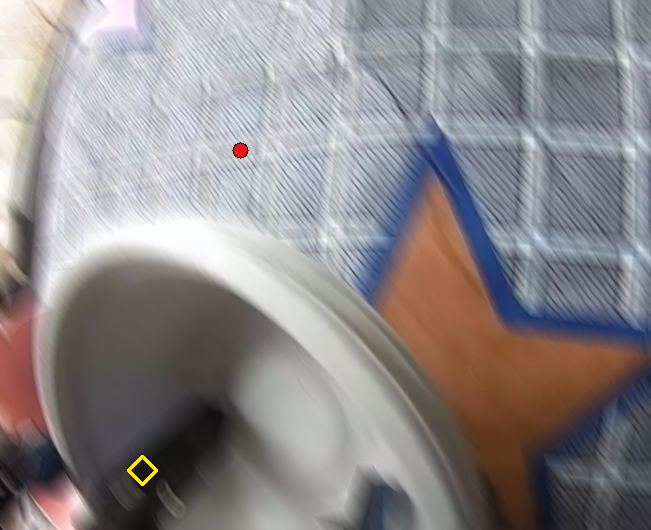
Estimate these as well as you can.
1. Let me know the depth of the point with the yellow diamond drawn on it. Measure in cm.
12.4cm
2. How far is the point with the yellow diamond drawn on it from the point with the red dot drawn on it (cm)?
14.7cm
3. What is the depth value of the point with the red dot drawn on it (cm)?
21.5cm
